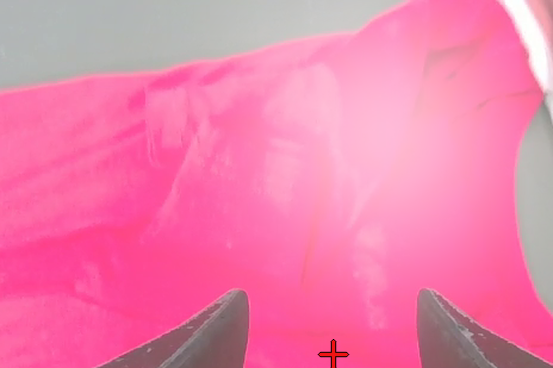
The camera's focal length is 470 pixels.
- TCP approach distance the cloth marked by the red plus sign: 0.025 m.
